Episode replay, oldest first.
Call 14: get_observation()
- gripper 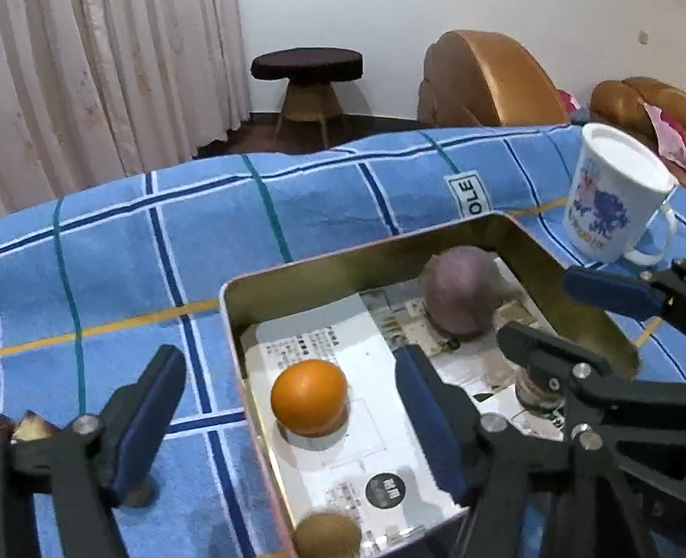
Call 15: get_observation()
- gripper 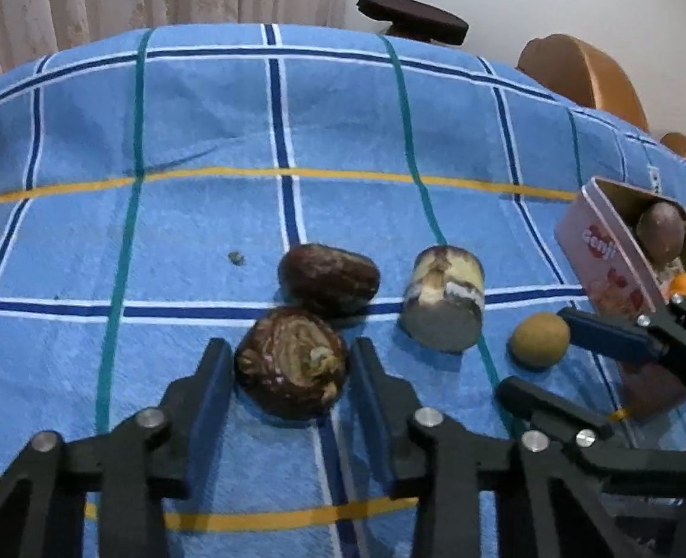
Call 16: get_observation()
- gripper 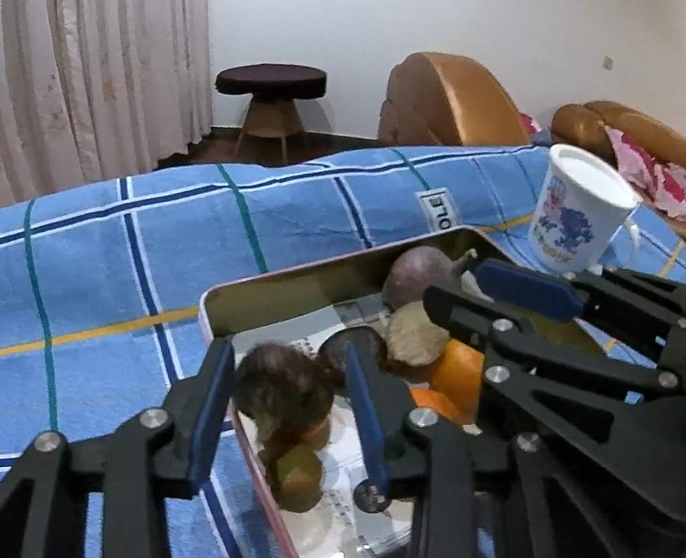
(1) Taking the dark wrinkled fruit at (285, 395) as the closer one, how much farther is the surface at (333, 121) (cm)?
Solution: Around 215 cm
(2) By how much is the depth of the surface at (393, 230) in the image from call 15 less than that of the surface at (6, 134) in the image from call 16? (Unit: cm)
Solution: 48 cm
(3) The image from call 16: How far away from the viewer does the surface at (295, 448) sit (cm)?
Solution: Around 15 cm
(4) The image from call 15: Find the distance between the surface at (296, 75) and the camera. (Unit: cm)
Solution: Around 18 cm
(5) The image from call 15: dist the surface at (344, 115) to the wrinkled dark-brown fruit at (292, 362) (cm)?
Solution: Around 14 cm
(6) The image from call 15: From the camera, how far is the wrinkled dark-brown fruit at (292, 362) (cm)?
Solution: Around 11 cm
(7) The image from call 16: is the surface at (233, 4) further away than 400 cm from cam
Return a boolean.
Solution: False
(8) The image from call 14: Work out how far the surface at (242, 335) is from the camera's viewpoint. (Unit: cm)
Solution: Around 21 cm
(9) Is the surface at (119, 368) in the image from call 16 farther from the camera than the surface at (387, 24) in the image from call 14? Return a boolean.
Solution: False
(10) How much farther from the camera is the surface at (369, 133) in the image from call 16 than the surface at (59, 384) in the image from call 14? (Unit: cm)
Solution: 215 cm
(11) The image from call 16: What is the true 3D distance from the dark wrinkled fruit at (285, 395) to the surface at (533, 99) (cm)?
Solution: Around 277 cm
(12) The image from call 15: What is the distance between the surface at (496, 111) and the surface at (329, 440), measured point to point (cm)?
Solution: Around 22 cm
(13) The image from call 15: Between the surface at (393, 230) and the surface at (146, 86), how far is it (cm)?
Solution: Around 16 cm
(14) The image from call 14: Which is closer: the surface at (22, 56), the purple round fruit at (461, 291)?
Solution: The purple round fruit at (461, 291)
